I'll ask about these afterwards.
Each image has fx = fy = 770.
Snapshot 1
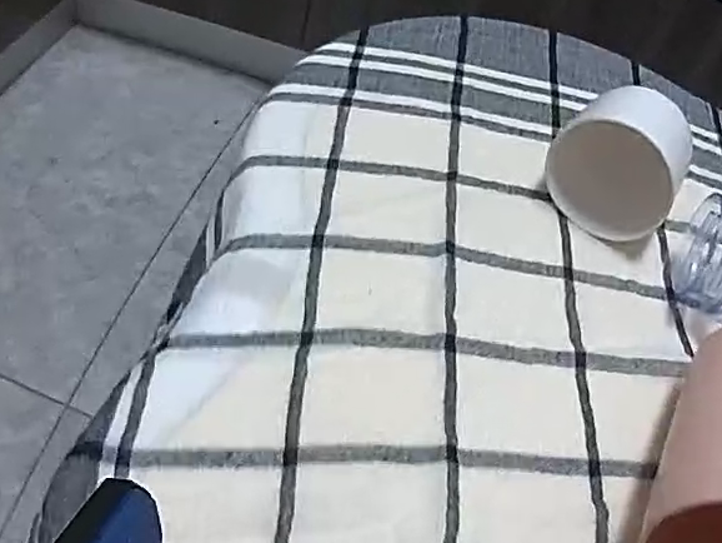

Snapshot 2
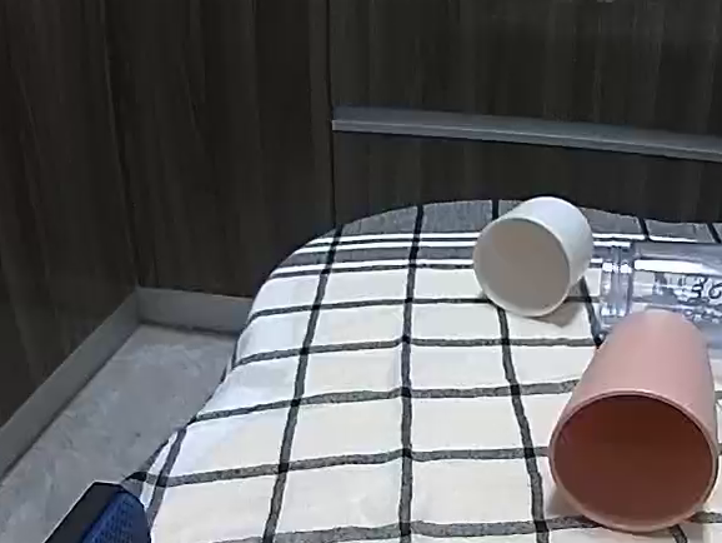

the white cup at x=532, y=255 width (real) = 8 centimetres
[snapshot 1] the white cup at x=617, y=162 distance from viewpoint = 37 centimetres
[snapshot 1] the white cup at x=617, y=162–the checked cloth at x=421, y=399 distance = 16 centimetres
